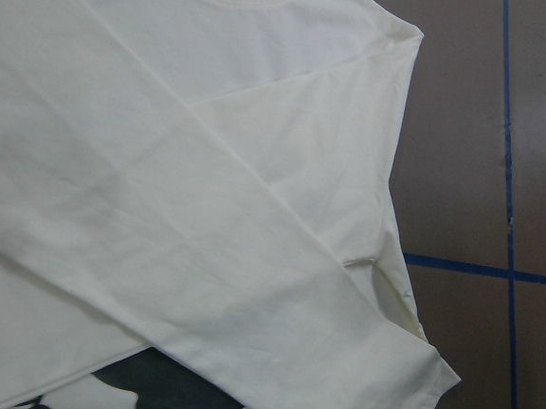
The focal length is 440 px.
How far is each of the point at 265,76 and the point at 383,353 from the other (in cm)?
24.9

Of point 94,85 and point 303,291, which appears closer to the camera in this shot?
point 94,85

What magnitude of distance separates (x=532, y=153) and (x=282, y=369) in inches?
16.35

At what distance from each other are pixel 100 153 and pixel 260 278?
138 millimetres

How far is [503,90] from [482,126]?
2.78 inches

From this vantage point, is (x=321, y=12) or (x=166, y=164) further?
(x=321, y=12)

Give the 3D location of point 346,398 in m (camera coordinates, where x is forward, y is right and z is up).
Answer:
(0.349, 0.058, -0.152)

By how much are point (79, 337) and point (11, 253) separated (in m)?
0.062

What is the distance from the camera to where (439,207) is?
1.438ft

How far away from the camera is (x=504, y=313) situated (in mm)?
470

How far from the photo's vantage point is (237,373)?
306mm

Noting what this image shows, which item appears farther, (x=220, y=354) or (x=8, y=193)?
(x=220, y=354)

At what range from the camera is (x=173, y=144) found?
30.3 cm

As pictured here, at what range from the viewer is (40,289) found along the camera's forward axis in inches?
9.94

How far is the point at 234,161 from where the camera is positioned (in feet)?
1.062

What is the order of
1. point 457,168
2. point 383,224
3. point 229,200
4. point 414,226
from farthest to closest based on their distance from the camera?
1. point 457,168
2. point 414,226
3. point 383,224
4. point 229,200

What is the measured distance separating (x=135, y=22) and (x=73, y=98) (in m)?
0.071

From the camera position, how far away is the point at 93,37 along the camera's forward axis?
287 millimetres

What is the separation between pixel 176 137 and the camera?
30.4 cm

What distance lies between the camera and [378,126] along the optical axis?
409 mm

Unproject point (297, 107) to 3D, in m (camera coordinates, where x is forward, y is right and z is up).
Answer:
(0.363, 0.020, 0.080)

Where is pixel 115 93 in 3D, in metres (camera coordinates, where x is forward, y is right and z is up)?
(0.289, -0.102, 0.072)

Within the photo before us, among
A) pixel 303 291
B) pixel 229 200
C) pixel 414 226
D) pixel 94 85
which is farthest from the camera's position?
pixel 414 226
